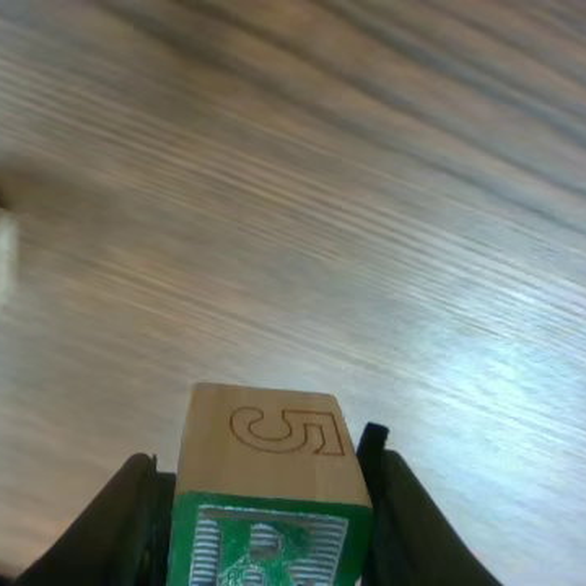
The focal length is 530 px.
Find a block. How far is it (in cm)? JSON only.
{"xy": [272, 507], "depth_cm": 7.4}
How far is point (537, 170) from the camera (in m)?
0.134
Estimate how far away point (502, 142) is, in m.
0.131
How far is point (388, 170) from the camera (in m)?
0.139
